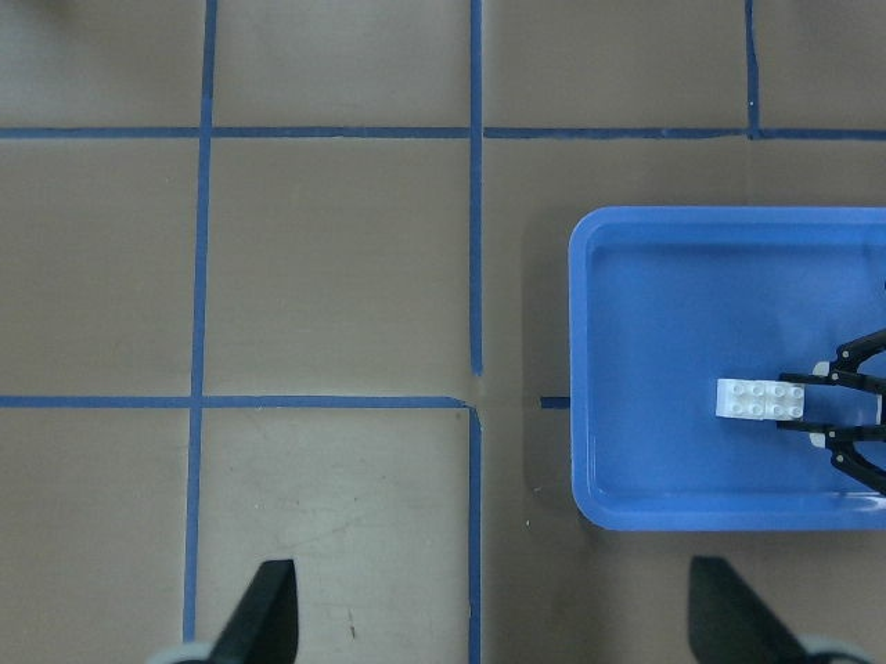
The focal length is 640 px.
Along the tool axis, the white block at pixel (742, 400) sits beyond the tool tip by 0.366 meters.
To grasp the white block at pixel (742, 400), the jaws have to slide right.
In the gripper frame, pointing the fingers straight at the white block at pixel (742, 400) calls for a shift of 0.228 meters right and 0.038 meters down.
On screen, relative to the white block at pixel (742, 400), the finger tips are lower.
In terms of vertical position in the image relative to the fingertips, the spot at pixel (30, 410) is further up.
